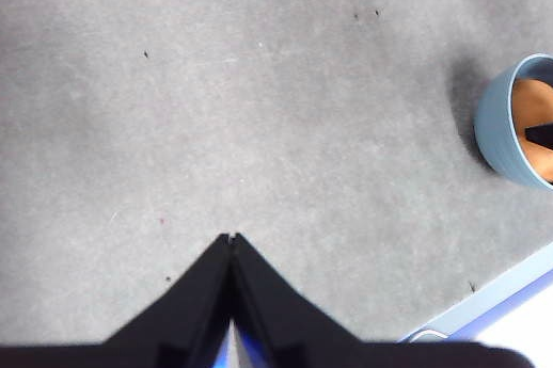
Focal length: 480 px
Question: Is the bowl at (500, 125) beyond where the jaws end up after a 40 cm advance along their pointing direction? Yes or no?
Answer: No.

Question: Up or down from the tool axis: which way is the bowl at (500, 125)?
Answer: Down.

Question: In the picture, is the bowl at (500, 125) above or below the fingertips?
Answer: Above.

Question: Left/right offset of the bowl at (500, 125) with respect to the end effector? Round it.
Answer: Right 0.22 m.

